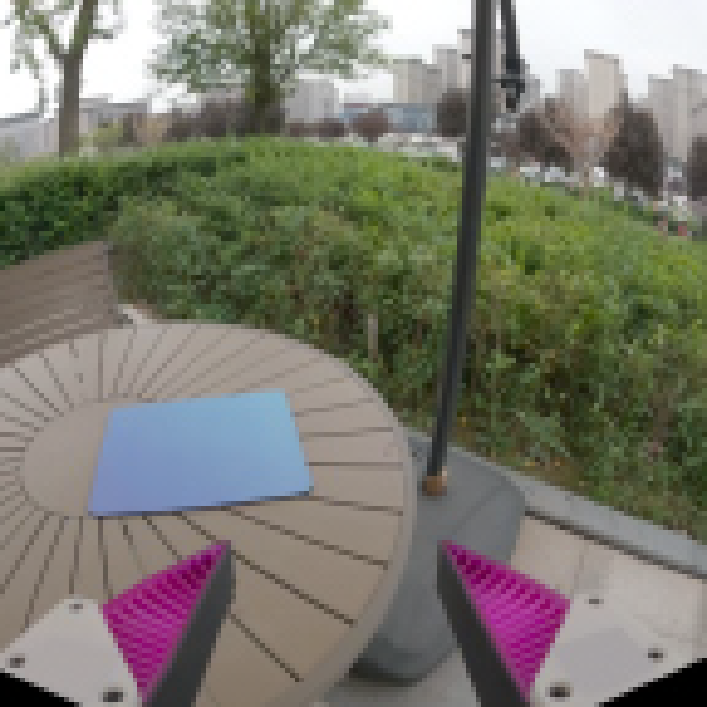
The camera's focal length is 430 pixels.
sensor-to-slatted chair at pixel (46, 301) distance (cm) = 104.4
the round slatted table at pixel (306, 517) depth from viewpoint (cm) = 41.6
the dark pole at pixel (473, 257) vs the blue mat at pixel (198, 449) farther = dark pole
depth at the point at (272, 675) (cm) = 26.3
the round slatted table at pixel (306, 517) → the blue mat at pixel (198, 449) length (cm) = 17.1
